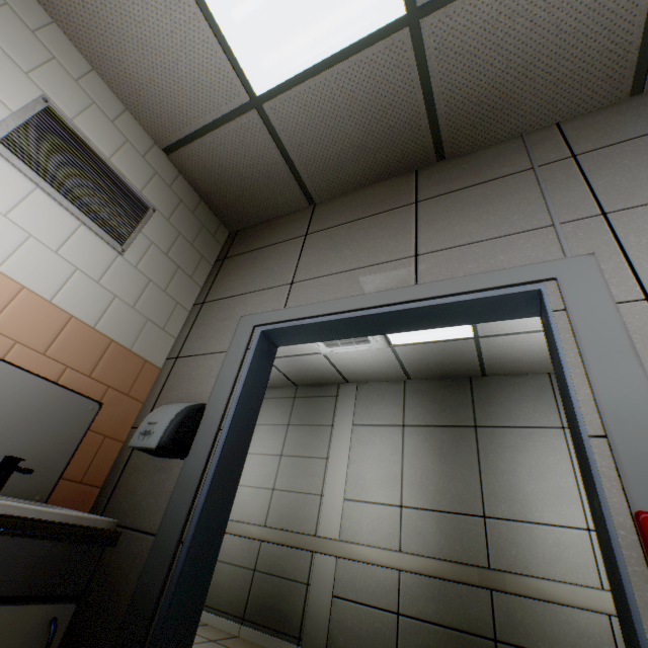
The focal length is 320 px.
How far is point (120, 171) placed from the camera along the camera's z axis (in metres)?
2.17

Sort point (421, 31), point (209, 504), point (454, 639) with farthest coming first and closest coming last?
point (454, 639) > point (421, 31) > point (209, 504)

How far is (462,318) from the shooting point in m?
1.60

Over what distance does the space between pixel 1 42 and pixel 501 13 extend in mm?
2537

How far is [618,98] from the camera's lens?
5.81 ft

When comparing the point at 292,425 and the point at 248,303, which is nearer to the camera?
the point at 248,303

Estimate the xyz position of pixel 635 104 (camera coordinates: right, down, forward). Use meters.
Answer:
(1.65, -1.16, 1.72)

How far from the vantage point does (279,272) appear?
2281 mm

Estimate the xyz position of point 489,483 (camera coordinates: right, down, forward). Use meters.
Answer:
(1.90, 1.83, 3.71)

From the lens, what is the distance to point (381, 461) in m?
4.39

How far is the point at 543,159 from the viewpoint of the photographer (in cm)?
179

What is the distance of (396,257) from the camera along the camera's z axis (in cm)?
185

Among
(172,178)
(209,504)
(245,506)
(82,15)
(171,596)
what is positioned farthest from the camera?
(245,506)

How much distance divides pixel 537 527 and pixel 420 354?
6.96 feet

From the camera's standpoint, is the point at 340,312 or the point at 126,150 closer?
the point at 340,312

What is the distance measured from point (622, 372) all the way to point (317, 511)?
4.22 meters

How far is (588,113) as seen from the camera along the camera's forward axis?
183 centimetres

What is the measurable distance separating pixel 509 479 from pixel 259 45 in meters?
4.53

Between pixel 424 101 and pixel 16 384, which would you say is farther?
pixel 424 101

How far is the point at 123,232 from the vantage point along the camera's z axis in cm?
211

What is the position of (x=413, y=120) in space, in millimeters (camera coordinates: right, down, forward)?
(560, -1269, 2025)

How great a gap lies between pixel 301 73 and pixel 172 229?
1.39 meters
